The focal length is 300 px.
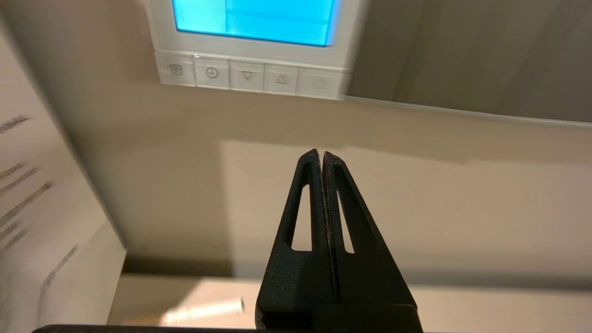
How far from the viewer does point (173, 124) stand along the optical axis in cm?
17.5

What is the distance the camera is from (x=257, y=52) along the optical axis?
0.428ft

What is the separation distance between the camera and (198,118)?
17.3cm

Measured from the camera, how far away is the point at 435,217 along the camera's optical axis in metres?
0.24

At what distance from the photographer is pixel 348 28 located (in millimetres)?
124

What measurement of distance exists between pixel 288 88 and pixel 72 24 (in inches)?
4.05

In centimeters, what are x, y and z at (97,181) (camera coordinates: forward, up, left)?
(20.6, -0.8, 13.8)

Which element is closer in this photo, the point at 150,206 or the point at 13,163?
the point at 13,163

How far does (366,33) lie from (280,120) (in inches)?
2.67

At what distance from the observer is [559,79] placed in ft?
0.47

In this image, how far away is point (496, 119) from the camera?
6.87 inches

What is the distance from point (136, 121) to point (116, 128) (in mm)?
15

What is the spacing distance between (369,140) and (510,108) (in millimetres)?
73

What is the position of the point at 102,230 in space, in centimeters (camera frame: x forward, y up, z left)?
(21.5, -4.3, 14.0)

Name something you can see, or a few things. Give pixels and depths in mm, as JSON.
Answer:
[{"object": "buttons", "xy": [247, 76], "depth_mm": 137}, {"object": "panel", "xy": [251, 48], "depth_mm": 129}]

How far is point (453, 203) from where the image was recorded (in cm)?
22.6

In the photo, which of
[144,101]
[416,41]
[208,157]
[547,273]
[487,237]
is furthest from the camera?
[547,273]

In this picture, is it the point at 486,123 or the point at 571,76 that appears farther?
the point at 486,123
